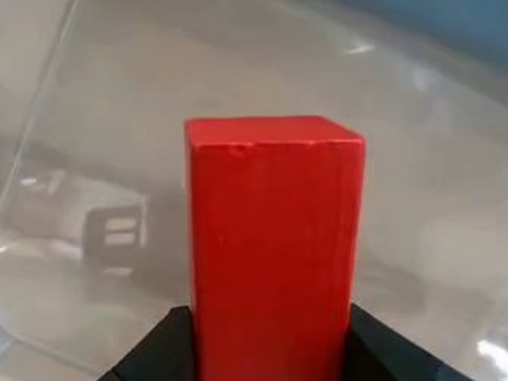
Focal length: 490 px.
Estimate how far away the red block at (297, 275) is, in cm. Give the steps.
Actual size: about 2.8 cm
Opposite edges: (194, 279), (353, 273)
Size in pixels = sqrt((353 - 194)^2 + (279 - 273)^2) = 159 px
Distance from the camera = focal length * actual size / size in pixels = 490 * 2.8 / 159 = 8.6 cm
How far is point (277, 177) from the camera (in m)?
0.082
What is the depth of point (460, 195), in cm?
14.7
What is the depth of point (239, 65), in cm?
14.2
